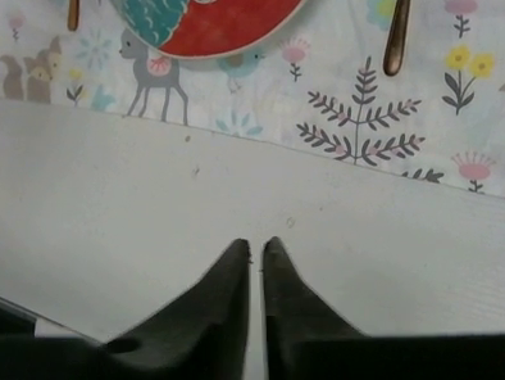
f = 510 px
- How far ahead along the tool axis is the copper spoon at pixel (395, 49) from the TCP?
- 18.7 cm.
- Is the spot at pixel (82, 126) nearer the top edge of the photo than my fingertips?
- Yes.
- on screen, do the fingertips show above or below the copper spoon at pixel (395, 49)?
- In the image, the fingertips are below the copper spoon at pixel (395, 49).
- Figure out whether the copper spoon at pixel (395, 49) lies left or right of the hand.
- I'm going with right.
